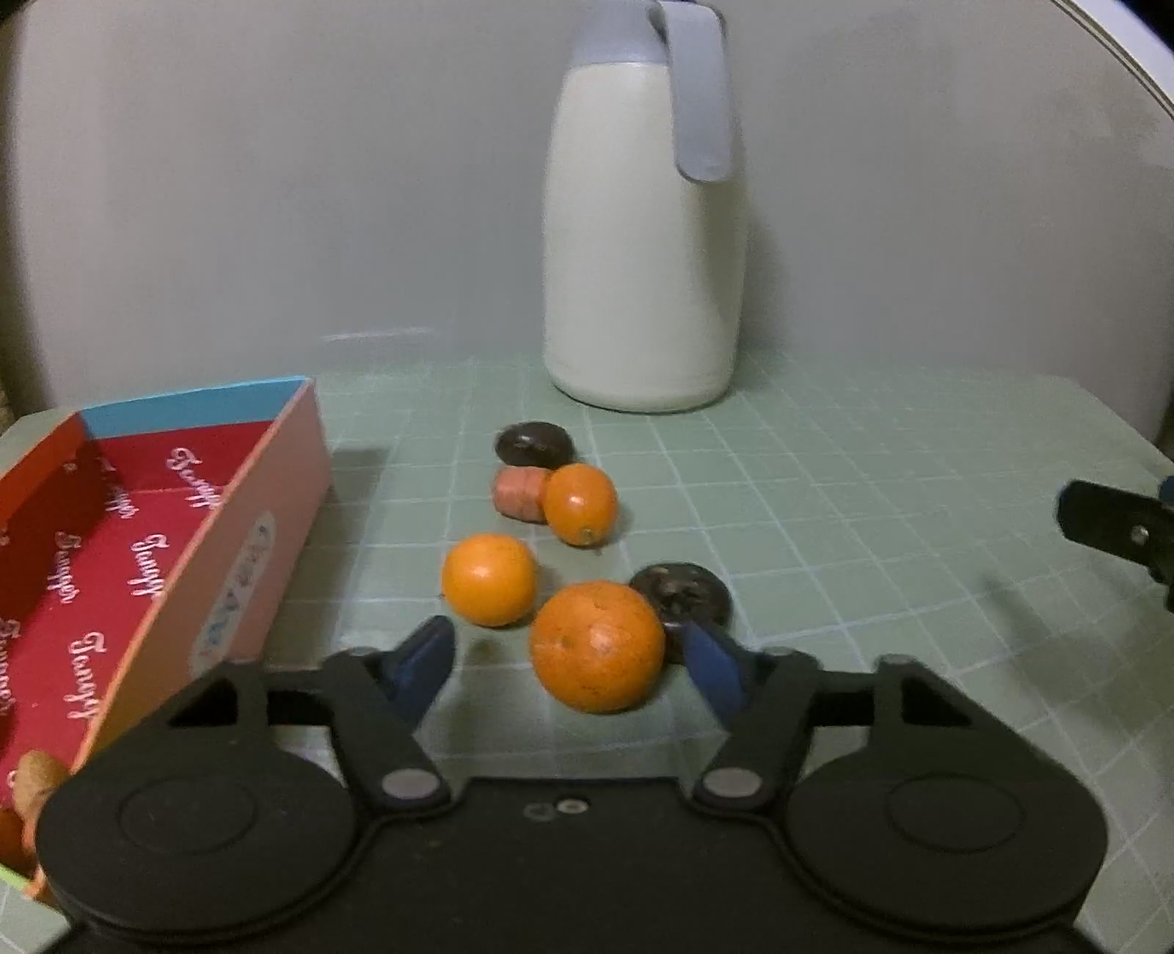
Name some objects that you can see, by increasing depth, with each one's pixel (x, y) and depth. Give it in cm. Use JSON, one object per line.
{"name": "orange fruit", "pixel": [595, 646], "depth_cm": 13.8}
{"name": "dark brown mushroom", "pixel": [679, 593], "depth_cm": 17.1}
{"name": "orange fruit", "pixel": [489, 580], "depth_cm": 17.2}
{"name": "orange fruit", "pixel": [580, 501], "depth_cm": 21.2}
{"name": "dark brown mushroom", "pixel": [545, 445], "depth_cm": 25.1}
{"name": "white thermos jug", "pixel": [645, 217], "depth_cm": 26.2}

